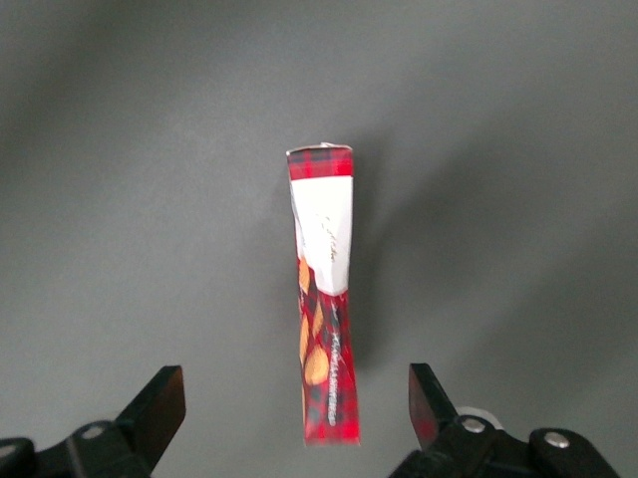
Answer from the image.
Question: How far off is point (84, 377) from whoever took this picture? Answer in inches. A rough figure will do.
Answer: approximately 15in

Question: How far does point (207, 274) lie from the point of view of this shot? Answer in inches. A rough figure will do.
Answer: approximately 14in

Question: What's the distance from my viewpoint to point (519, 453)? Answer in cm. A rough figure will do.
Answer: approximately 10cm

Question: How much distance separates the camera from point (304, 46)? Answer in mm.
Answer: approximately 319mm

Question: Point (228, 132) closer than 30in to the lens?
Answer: yes

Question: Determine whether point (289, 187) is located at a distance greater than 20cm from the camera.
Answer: yes

